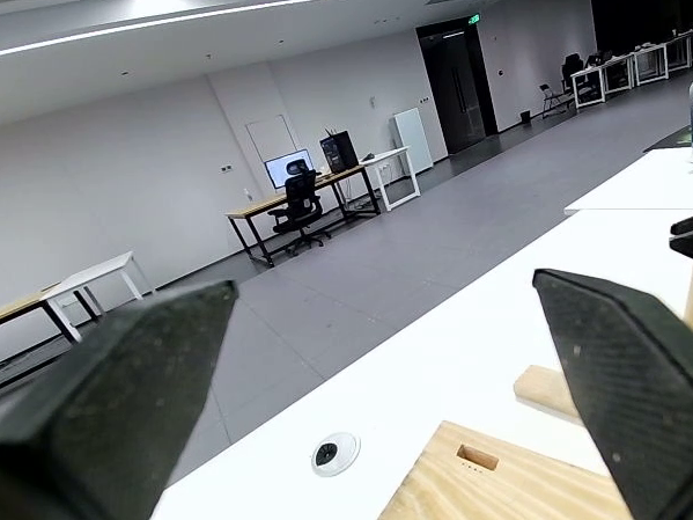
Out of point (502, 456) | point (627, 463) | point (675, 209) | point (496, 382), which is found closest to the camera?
point (627, 463)

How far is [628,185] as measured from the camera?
713 mm

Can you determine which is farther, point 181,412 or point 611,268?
point 611,268

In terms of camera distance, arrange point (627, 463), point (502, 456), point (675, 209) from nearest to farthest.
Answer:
point (627, 463)
point (502, 456)
point (675, 209)

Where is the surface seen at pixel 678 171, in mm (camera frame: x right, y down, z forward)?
(687, -182, 697)

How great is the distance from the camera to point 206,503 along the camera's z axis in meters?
0.370

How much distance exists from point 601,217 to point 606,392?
71.7cm

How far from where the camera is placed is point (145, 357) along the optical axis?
0.204ft

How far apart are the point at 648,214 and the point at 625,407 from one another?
71.1cm

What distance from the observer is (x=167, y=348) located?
67 mm

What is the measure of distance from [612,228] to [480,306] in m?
0.277

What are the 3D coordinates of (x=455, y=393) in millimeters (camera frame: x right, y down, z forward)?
(127, 155, 397)

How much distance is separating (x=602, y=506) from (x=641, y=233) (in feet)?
1.585

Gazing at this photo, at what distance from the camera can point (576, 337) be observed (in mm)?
74

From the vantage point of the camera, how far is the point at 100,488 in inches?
2.04

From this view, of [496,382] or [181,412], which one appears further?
[496,382]

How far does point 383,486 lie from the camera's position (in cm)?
31.7

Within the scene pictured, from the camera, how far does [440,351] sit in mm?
468

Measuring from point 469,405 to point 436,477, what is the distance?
0.116 meters

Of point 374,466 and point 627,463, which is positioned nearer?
point 627,463

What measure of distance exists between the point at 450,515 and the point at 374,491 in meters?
0.095

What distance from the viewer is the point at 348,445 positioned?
37.6 centimetres

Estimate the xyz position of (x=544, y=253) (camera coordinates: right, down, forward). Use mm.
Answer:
(339, -12, 588)
